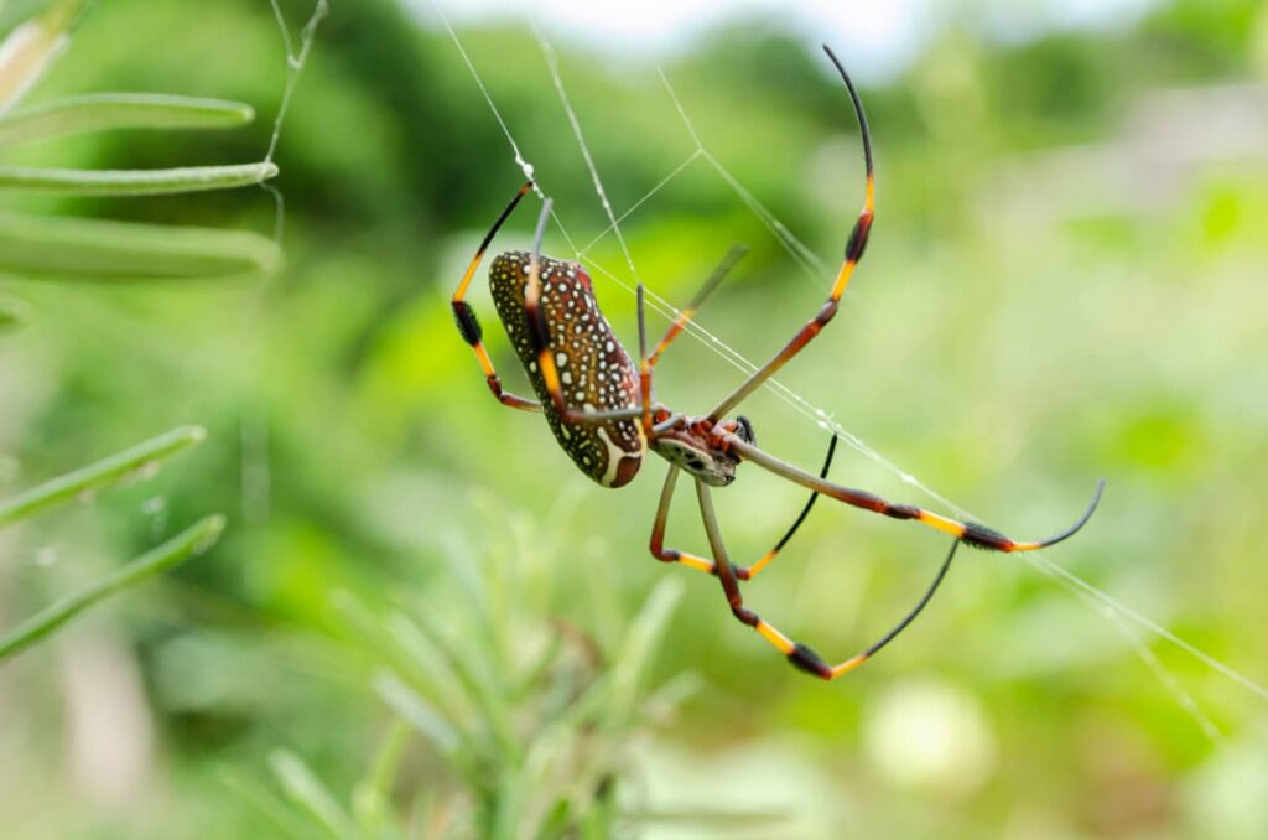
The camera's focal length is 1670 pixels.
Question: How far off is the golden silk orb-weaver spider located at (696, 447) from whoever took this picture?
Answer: about 0.18 m

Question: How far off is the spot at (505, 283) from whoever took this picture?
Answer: about 0.17 m

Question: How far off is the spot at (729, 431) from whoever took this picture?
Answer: about 0.18 m

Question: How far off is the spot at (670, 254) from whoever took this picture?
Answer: about 0.27 m

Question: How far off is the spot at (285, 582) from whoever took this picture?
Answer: about 0.26 m

